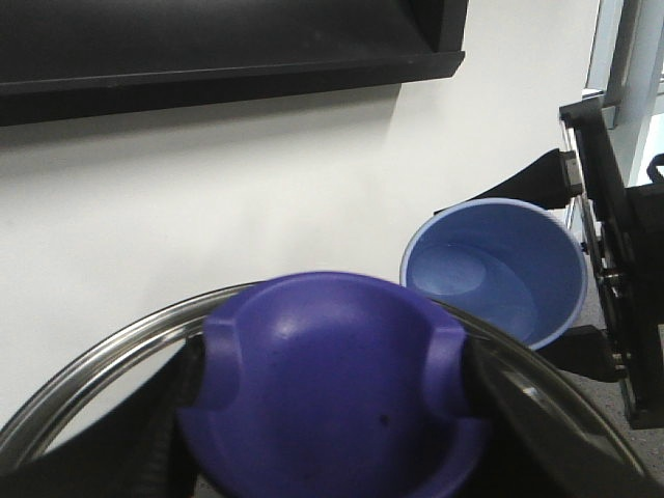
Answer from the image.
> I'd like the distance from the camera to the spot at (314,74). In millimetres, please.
Approximately 372 mm.
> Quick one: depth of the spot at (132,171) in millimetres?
It's roughly 379 mm from the lens.
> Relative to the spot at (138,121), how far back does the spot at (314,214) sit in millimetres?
The spot at (314,214) is 129 mm farther back.
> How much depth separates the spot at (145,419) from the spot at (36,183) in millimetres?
My estimate is 252 mm.
